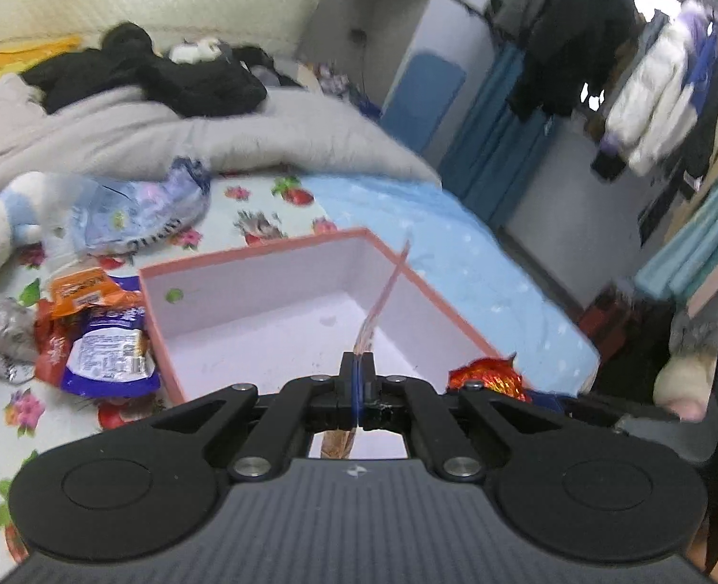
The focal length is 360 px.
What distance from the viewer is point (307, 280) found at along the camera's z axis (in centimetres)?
48.2

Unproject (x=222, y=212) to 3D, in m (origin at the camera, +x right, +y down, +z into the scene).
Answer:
(-0.243, -0.140, 0.589)

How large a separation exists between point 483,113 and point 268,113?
183.9 centimetres

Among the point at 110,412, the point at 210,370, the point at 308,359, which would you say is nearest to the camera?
the point at 110,412

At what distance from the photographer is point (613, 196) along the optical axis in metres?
1.646

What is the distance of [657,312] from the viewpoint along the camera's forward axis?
120.9 cm

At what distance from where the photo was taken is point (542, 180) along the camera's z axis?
6.628 ft

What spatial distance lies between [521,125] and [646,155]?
1.332 metres

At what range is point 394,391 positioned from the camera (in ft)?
0.358

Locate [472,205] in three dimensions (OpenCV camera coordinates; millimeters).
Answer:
(784, -590, 2326)

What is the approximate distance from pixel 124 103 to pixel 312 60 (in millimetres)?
1521

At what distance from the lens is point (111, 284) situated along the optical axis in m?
0.339

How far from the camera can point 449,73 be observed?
1.454 metres

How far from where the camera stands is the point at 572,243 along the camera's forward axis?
195.4 cm

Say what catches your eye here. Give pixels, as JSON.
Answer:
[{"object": "thin strip", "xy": [383, 298]}, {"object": "flowered sheet", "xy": [21, 402]}]

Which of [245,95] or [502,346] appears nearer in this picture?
[502,346]

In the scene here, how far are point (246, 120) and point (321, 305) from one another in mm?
477

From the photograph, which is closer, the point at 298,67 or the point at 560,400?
the point at 560,400
